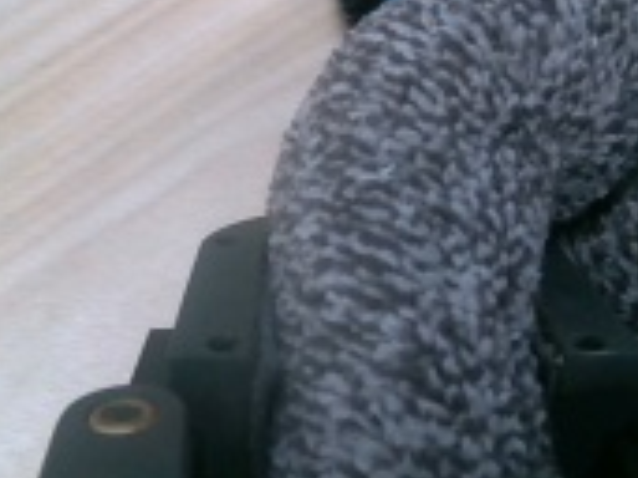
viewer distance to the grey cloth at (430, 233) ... 7 centimeters
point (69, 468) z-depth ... 6 centimeters
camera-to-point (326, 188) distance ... 8 centimeters
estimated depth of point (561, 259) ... 9 centimeters
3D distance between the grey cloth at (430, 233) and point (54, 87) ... 8 centimeters
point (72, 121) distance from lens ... 13 centimeters
